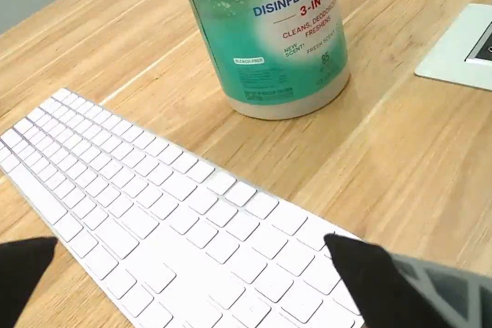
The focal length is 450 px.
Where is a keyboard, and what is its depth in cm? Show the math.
Pixel: (217, 267)
Opposite edges: (117, 306), (248, 183)
Size in pixels = sqrt((248 - 117)^2 + (306 - 183)^2) = 180 px
Physical size ≈ 11.2 cm
Depth = focal length * physical size / size in pixels = 450 * 11.2 / 180 = 28.0 cm
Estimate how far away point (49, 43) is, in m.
0.708
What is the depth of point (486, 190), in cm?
23.9
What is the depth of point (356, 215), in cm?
25.9
